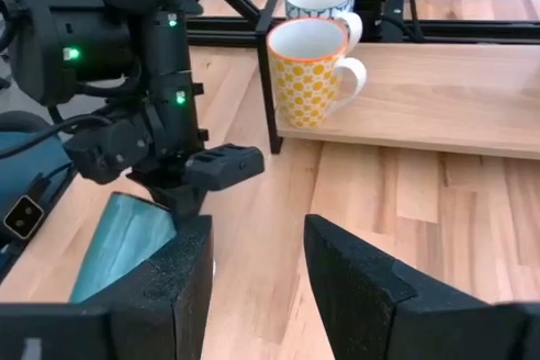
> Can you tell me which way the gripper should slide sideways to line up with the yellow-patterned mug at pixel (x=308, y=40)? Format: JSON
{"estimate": "right"}
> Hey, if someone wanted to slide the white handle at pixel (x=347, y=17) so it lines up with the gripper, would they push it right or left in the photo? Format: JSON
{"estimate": "left"}
